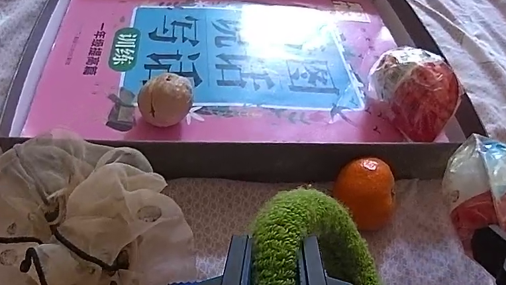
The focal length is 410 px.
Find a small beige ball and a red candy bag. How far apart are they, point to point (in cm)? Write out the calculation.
Small beige ball: pixel (165, 98), depth ~ 21.9 cm
Red candy bag: pixel (489, 179), depth ~ 16.5 cm
Difference across the image ~ 16.2 cm
Depth difference = 21.9 - 16.5 = 5.4 cm
Distance = sqrt(difference across the image**2 + depth difference**2) = sqrt(16.2**2 + 5.4**2) = 17.1 cm
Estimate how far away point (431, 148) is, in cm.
23.8
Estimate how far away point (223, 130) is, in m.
0.24
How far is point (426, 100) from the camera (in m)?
0.24
